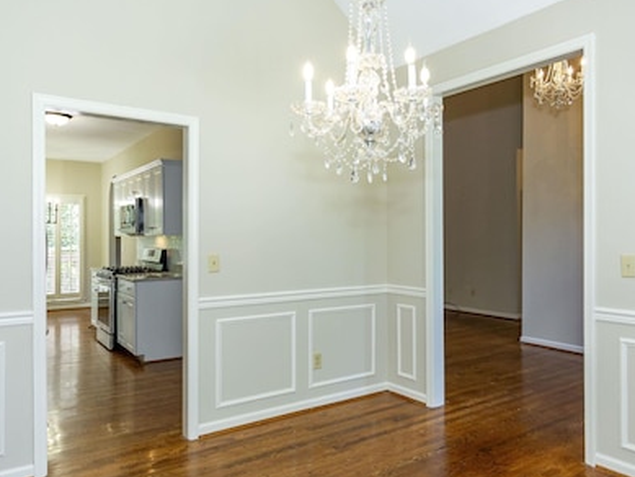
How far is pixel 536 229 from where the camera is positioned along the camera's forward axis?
19.9 ft

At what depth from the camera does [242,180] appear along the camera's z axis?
11.8 feet

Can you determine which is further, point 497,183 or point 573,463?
point 497,183

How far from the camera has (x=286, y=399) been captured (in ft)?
12.4

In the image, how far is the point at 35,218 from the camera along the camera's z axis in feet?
9.40

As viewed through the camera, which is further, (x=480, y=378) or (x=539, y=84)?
(x=539, y=84)

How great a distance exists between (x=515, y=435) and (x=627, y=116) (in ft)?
6.86

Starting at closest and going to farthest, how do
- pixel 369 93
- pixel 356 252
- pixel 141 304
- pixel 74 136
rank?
pixel 369 93
pixel 356 252
pixel 141 304
pixel 74 136

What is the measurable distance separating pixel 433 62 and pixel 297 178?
4.43 ft

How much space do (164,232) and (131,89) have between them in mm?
3281

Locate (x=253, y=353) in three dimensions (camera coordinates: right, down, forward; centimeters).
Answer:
(-45, 83, 365)

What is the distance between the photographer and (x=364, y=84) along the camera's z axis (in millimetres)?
2519

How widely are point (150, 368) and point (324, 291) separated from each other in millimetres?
2358

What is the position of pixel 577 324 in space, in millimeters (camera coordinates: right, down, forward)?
(2942, 972, 5634)

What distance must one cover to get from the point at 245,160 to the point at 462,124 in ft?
19.7

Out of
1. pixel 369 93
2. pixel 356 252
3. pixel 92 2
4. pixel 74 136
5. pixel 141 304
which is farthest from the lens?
pixel 74 136

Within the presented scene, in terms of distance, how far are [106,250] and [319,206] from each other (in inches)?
277

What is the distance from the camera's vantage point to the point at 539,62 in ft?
10.2

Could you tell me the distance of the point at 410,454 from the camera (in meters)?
3.05

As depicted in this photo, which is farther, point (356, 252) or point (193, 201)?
point (356, 252)

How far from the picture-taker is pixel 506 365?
16.8 feet

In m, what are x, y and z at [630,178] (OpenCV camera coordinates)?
(1.70, -0.32, 2.70)

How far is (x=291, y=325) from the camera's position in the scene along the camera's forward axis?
3.82 m
